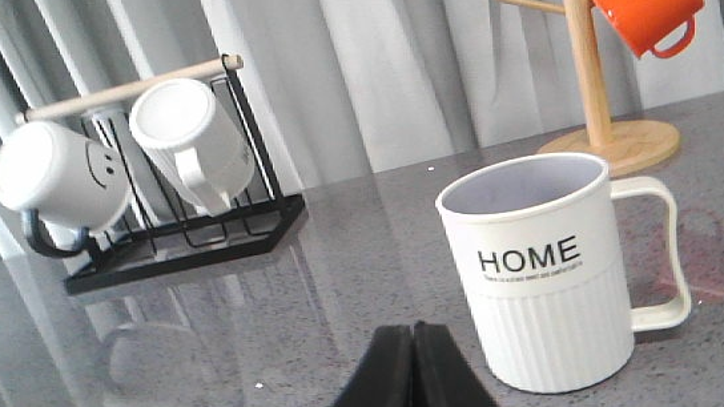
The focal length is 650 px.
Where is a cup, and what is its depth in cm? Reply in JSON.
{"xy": [530, 229], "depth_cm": 28.1}
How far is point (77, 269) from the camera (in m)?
0.713
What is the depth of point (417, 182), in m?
0.695
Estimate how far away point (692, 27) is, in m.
0.575
